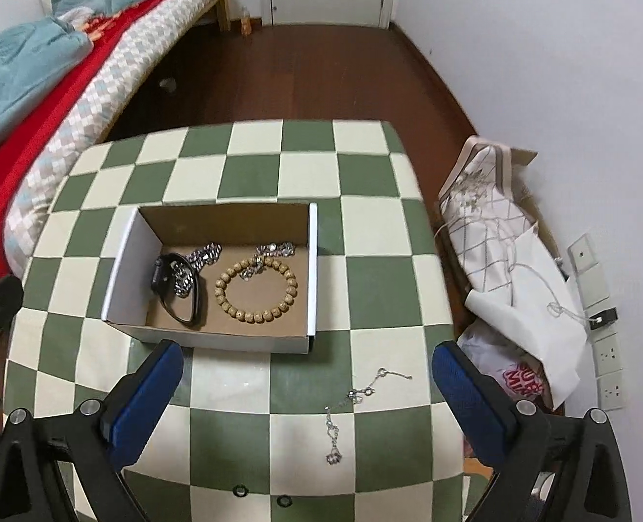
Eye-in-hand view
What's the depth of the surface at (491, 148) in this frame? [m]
Maybe 0.614 m.
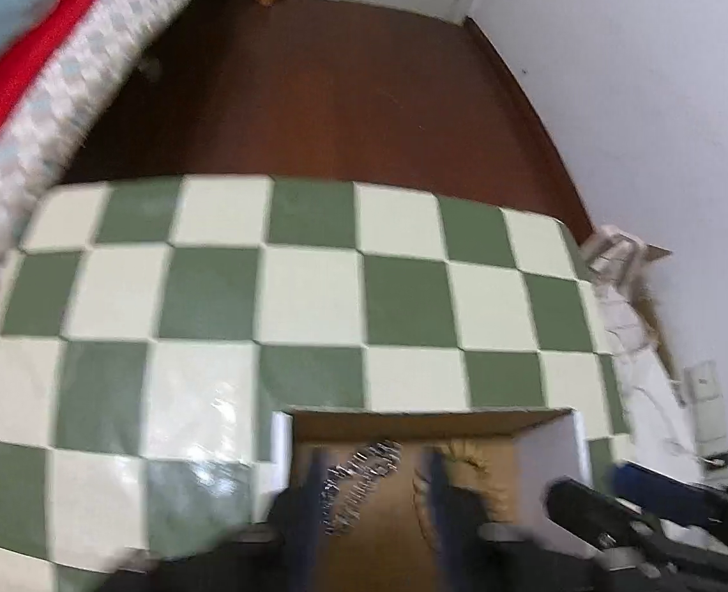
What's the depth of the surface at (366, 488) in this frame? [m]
Maybe 0.226 m.
